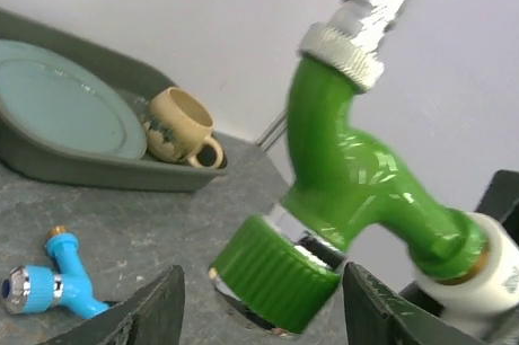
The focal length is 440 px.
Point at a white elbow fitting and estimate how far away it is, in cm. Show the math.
Pixel: (472, 303)
Edge pixels: (441, 304), (514, 242)
Size in pixels = √((514 - 441)² + (304 - 242)²) = 96 px
Actual size ≈ 3.6 cm
Depth = focal length × actual size / size in pixels = 440 × 3.6 / 96 = 16.5 cm
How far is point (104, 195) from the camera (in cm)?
53.2
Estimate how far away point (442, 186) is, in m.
0.825
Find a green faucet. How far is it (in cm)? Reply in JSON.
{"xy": [276, 273], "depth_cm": 12.5}
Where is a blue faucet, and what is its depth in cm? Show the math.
Pixel: (31, 290)
Edge pixels: (4, 305), (84, 267)
Size in pixels = √((84 - 4)² + (305 - 267)²) = 89 px
Actual size ≈ 7.3 cm
Depth = focal length × actual size / size in pixels = 440 × 7.3 / 89 = 36.1 cm
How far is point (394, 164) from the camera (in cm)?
13.9
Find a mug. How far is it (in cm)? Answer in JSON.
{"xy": [176, 121], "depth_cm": 61.5}
